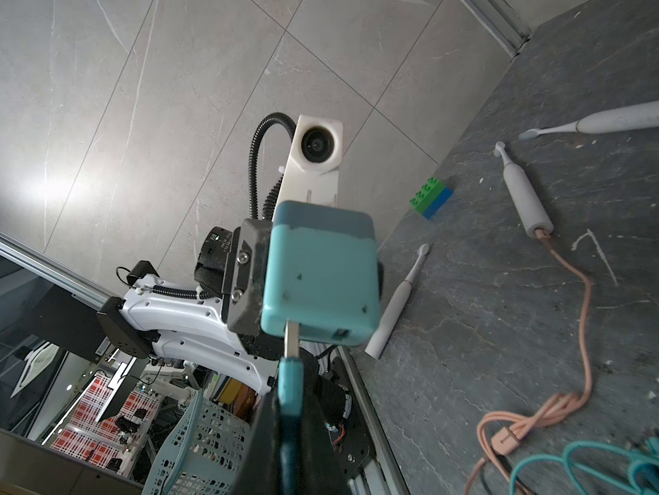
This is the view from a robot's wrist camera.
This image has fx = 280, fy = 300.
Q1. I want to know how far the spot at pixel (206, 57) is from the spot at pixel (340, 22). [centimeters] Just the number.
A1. 29.3

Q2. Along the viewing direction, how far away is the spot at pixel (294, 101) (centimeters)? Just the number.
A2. 62.3

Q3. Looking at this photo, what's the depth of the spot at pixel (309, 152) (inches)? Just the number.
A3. 7.2

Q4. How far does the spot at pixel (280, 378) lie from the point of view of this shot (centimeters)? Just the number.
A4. 8.6

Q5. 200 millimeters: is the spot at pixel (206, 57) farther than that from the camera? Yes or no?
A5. Yes.

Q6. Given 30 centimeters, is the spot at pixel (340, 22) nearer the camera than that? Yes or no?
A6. No.

